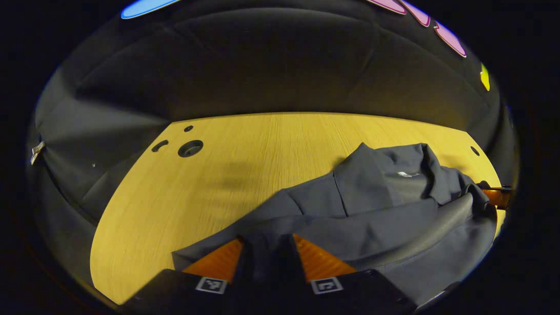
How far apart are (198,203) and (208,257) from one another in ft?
0.388

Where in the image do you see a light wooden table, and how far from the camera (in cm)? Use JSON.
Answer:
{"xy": [260, 148], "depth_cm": 26.8}

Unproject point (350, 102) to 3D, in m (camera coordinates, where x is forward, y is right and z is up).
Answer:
(0.319, 0.153, 0.138)

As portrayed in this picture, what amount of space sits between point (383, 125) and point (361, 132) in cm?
8.3

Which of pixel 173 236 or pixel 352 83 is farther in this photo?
pixel 352 83

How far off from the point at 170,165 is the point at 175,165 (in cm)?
1.1

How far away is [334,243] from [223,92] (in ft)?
1.120

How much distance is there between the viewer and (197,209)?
17.9 centimetres

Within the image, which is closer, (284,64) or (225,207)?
(225,207)

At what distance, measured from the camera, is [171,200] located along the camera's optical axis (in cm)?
19.0

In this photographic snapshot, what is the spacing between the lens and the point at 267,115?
0.359m

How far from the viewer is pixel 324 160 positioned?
0.240 metres

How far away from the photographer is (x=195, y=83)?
26.9cm

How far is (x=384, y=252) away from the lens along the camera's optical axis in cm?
11.1

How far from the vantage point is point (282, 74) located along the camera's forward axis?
26.7cm

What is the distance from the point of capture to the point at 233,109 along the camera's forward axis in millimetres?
344

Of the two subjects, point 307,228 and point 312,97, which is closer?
point 307,228

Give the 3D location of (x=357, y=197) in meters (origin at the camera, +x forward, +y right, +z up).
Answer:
(0.182, 0.097, -0.054)
